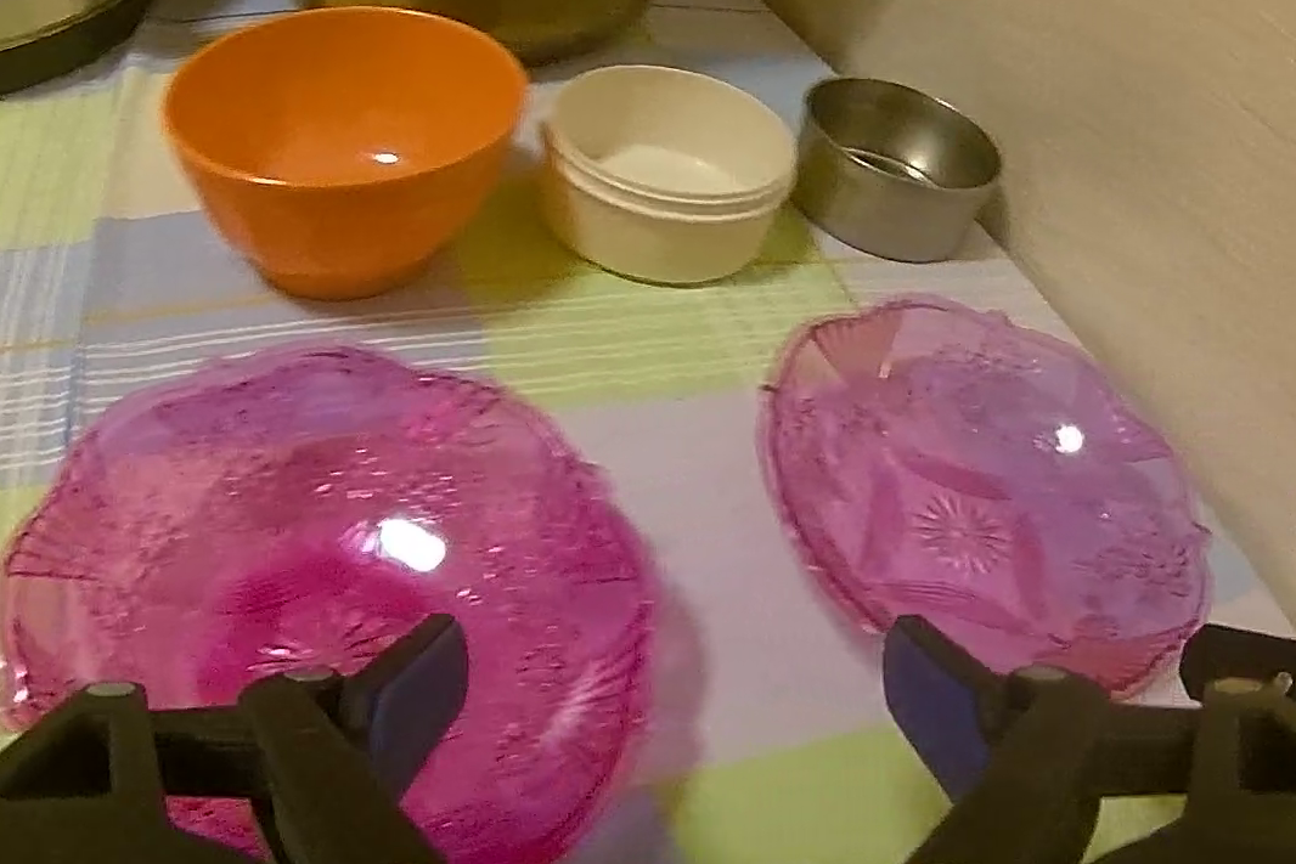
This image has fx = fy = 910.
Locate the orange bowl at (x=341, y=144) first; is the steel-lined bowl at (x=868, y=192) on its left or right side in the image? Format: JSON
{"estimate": "right"}
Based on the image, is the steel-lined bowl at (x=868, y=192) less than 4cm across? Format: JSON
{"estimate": false}
